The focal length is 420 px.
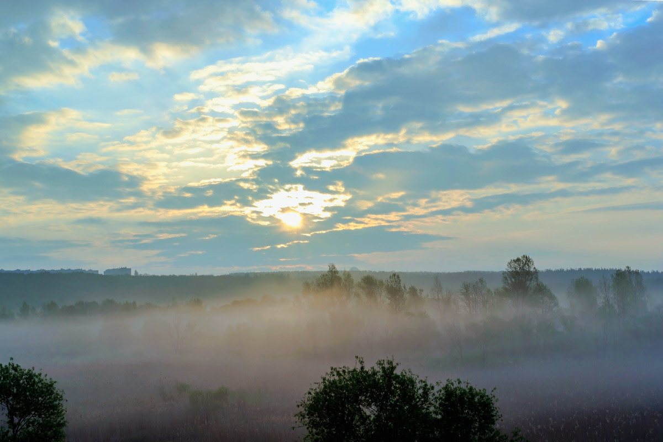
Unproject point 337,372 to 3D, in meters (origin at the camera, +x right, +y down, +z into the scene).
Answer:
(0.34, 8.22, 22.72)

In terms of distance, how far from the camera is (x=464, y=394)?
22.2 m

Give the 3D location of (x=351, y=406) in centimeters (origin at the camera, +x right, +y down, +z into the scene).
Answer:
(106, 1003, 2262)

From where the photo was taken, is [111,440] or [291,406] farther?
[291,406]

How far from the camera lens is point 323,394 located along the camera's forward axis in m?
22.8

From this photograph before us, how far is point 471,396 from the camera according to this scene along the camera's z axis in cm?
2222

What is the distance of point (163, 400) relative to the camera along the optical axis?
2790 inches

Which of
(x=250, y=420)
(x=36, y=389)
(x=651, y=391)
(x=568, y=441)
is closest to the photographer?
(x=36, y=389)

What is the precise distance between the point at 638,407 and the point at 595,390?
1394 cm

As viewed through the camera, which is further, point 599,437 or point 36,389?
point 599,437

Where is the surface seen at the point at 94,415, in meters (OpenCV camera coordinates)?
(-34.57, 28.43, 61.22)

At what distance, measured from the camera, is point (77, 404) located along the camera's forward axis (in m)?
69.5

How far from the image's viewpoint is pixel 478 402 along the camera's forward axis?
22062 millimetres

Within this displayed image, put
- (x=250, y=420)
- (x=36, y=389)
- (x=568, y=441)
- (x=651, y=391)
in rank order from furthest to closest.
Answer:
(x=651, y=391)
(x=250, y=420)
(x=568, y=441)
(x=36, y=389)

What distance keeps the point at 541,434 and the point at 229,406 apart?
43.8 meters

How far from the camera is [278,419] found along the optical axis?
58.2m

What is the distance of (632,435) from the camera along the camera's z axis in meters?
50.1

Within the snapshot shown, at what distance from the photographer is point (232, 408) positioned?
64.2m

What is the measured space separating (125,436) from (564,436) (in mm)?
52849

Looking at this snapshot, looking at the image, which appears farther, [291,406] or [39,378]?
[291,406]

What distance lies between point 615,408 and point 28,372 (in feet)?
240

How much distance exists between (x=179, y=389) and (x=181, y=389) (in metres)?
0.33

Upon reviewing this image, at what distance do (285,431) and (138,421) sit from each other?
20913mm
